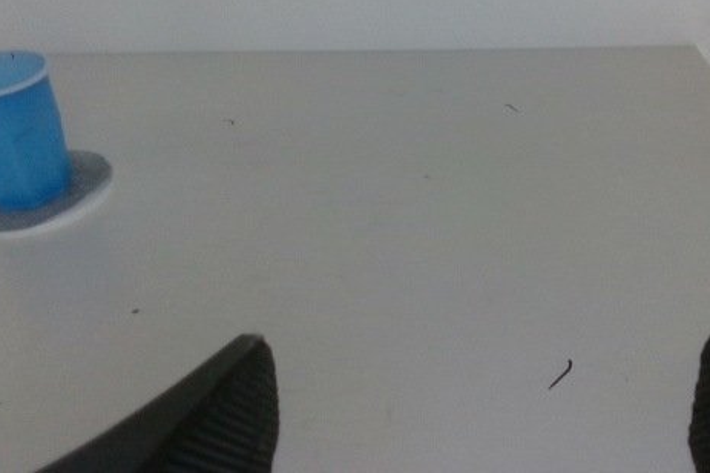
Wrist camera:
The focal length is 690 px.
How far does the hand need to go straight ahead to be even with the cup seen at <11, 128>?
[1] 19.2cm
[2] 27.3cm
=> 2
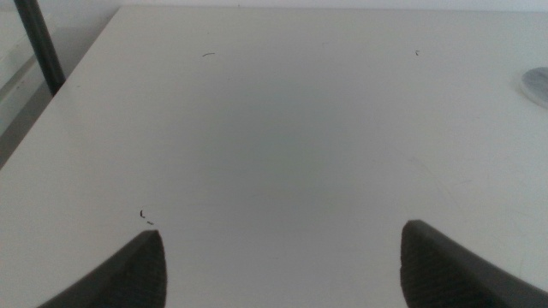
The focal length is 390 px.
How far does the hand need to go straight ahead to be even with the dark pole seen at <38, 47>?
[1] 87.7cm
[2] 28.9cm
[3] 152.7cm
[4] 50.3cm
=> 2
